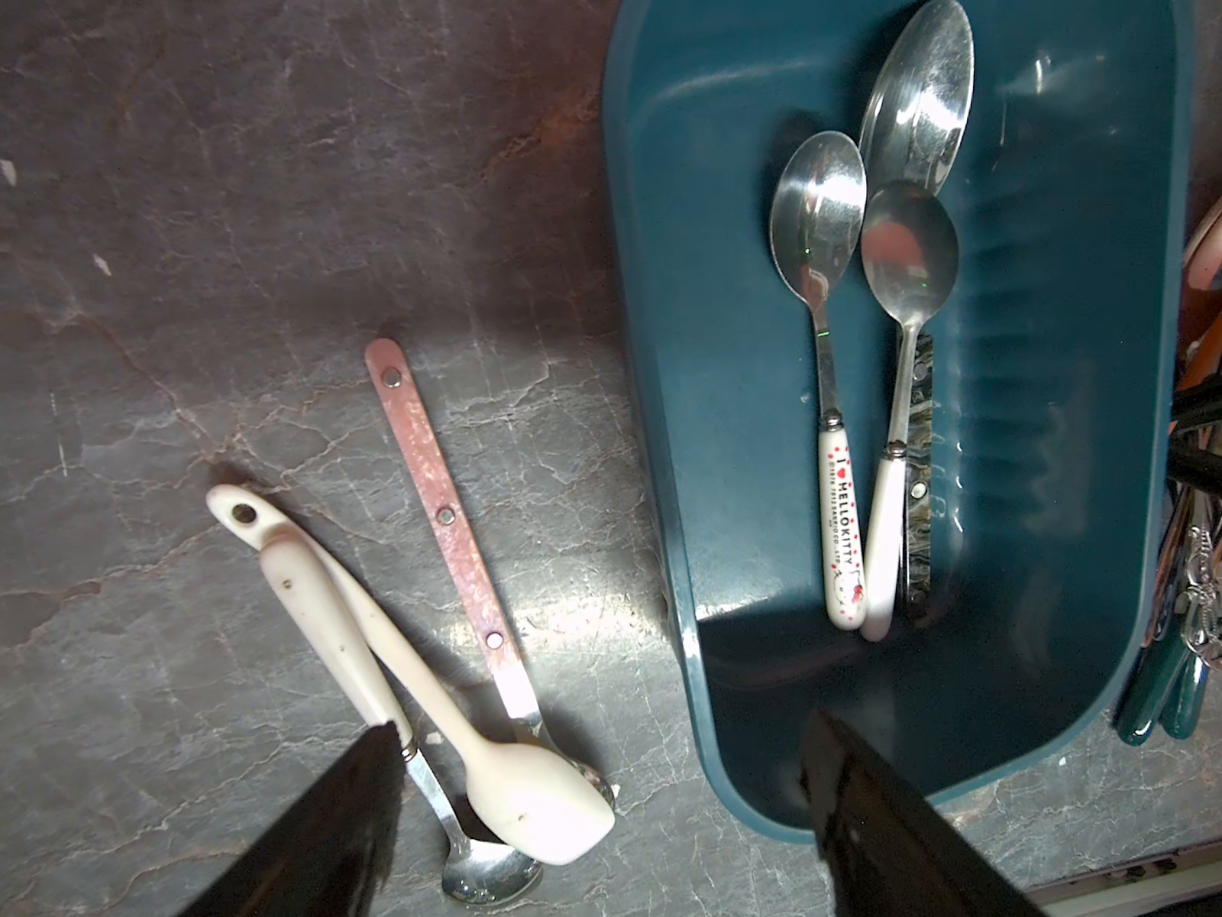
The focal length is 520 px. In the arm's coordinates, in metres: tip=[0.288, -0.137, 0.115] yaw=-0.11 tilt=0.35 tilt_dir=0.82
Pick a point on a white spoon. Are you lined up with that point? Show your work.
White spoon: at (529, 787)
Going straight down, the gripper lands at: (547, 545)
Gap right in the image: about -0.011 m
Gap up in the image: about -0.076 m
Image right, in the arm's axes = (cos(yaw), sin(yaw)) = (cos(-0.11), sin(-0.11)) = (0.994, -0.110)
Image up, in the arm's axes = (-sin(yaw), cos(yaw)) = (0.110, 0.994)
Move = gap right * image right + gap up * image up = -0.011 * (0.994, -0.110) + (-0.076) * (0.110, 0.994) = (-0.019, -0.074) m
Goal = tip + move = (0.288, -0.137) + (-0.019, -0.074) = (0.269, -0.211) m
Length of the move = sqrt((-0.019)^2 + (-0.074)^2) = 0.076 m
Lined up (within 0.02 m)? 0.076 >= 0.02, so no
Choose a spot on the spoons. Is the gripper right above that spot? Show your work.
Spoons: at (819, 207)
Going straight down, the gripper lands at: (547, 545)
Gap right in the image: about 0.092 m
Gap up in the image: about 0.112 m
Image right, in the arm's axes = (cos(yaw), sin(yaw)) = (cos(-0.11), sin(-0.11)) = (0.994, -0.110)
Image up, in the arm's axes = (-sin(yaw), cos(yaw)) = (0.110, 0.994)
Move = gap right * image right + gap up * image up = 0.092 * (0.994, -0.110) + 0.112 * (0.110, 0.994) = (0.104, 0.101) m
Goal = tip + move = (0.288, -0.137) + (0.104, 0.101) = (0.392, -0.036) m
Length of the move = sqrt(0.104^2 + 0.101^2) = 0.145 m
Lined up (within 0.02 m)? 0.145 >= 0.02, so no
